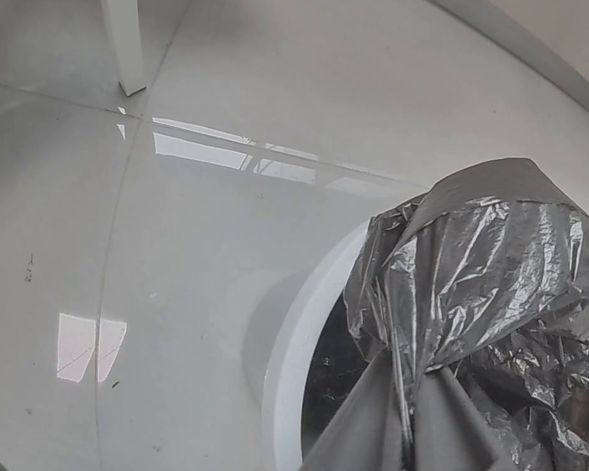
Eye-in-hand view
Work out how far the spot at pixel [232, 422] is from the camera's viewpoint.
Options: 342 millimetres | 725 millimetres
342 millimetres

What is the depth value of the spot at pixel [579, 181]?
Options: 2959 millimetres | 647 millimetres | 1384 millimetres
647 millimetres

What's the camera's distance to the spot at pixel [329, 181]?
Options: 747 millimetres | 240 millimetres | 1319 millimetres | 423 millimetres
423 millimetres

